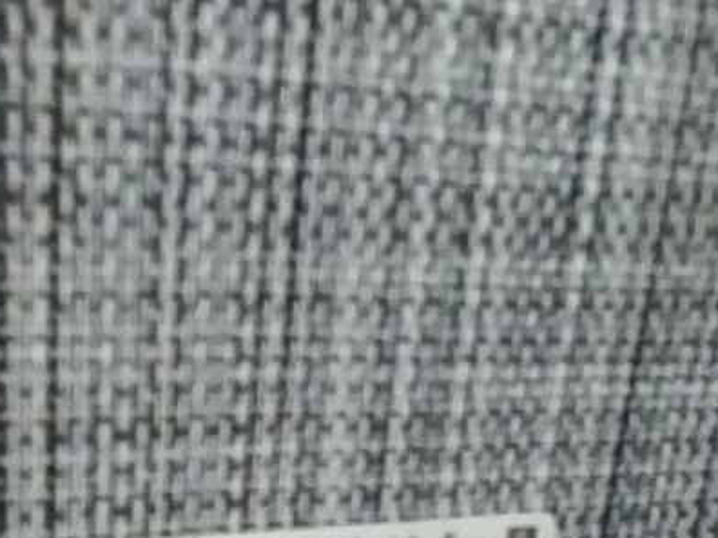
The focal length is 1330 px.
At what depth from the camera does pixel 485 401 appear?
0.537ft

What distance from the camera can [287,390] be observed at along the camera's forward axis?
157mm

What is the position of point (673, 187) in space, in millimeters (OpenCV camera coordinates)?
(38, -10, 160)

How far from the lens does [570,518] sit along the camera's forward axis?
172mm

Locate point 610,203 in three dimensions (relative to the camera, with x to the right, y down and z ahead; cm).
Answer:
(3.0, -0.8, 15.9)

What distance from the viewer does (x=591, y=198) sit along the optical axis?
158 mm

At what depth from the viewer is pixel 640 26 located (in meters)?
0.153

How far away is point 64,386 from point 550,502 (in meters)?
0.061

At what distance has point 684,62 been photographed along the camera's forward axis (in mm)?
155

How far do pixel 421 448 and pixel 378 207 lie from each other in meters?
0.031

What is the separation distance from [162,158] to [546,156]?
43 millimetres

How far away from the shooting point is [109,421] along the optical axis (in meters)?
0.153

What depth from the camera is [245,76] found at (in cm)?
14.5

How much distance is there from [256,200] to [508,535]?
2.19 inches

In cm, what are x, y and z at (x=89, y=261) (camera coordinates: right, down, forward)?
(-2.7, 0.0, 14.7)

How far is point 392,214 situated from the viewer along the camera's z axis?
15.4 centimetres
